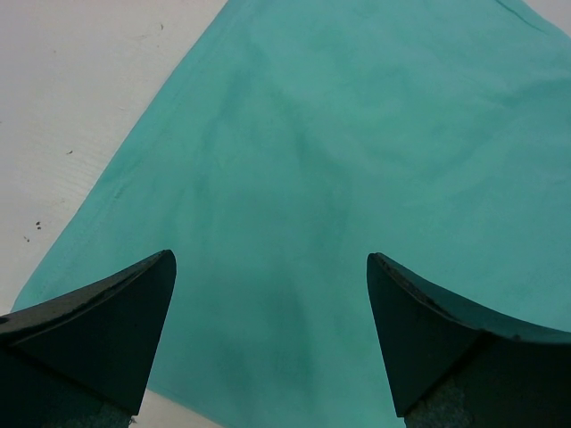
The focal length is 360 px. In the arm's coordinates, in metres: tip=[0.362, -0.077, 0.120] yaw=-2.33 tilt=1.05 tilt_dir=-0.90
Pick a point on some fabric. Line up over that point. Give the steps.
Fabric: pixel (324, 134)
Spot straight below the gripper: (244, 260)
Gap right in the image ≈ 0.056 m
Gap up in the image ≈ 0.095 m
Image right, in the arm's axes = (cos(yaw), sin(yaw)) = (cos(-2.33), sin(-2.33)) = (-0.688, -0.725)
Image up, in the arm's axes = (-sin(yaw), cos(yaw)) = (0.725, -0.688)
Move = gap right × image right + gap up × image up = 0.056 × (-0.688, -0.725) + 0.095 × (0.725, -0.688) = (0.030, -0.106) m
Target = tip + move = (0.362, -0.077) + (0.030, -0.106) = (0.392, -0.183) m
Distance to move = √(0.030² + (-0.106)²) = 0.110 m
Lined up before the move (within 0.02 m)? 0.110 ≥ 0.02, so no
